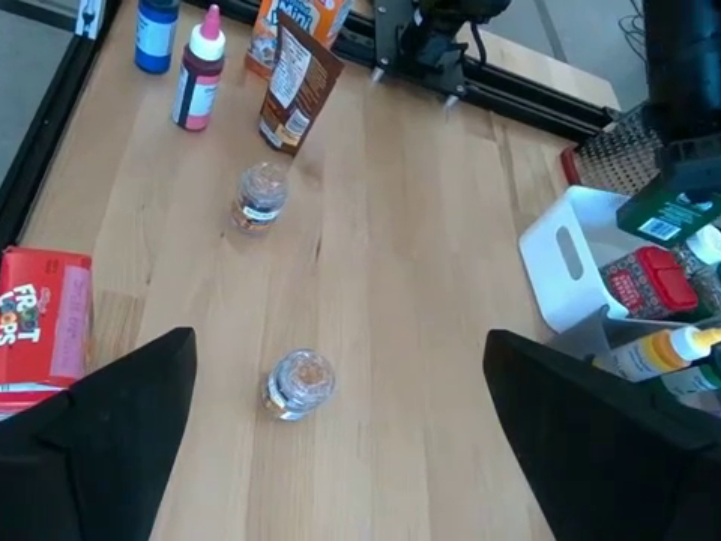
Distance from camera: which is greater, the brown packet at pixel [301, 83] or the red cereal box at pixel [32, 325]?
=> The brown packet.
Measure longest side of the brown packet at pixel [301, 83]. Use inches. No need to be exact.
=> 4 inches.
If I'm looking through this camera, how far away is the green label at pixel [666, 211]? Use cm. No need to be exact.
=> 41 centimeters.
